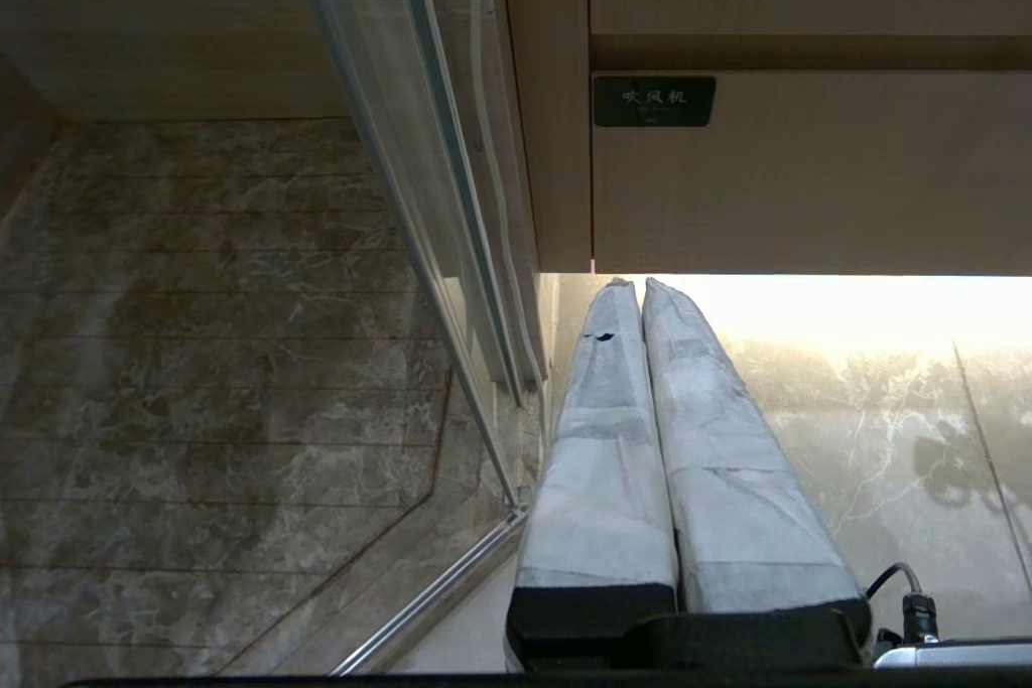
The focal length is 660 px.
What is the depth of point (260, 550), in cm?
71.1
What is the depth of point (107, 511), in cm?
73.3
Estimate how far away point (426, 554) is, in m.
0.709
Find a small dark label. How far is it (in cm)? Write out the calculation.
Pixel: (636, 100)
Edges: (594, 101), (712, 101)
Apparent size = 712 − 594 = 118 px
Physical size ≈ 9.2 cm
Distance = focal length × physical size / apparent size = 660 × 9.2 / 118 = 51.5 cm
